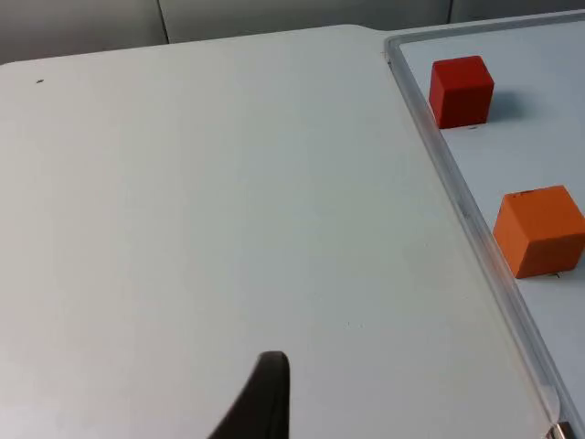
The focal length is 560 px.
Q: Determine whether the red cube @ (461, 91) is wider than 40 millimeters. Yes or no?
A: yes
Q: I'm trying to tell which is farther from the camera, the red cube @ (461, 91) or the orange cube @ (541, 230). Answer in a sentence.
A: Comparing the red cube @ (461, 91) with the orange cube @ (541, 230), the object at greater depth is the red cube.
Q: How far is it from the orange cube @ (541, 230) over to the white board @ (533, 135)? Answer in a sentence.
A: The Euclidean distance from the orange cube @ (541, 230) to the white board @ (533, 135) measures 183 millimeters.
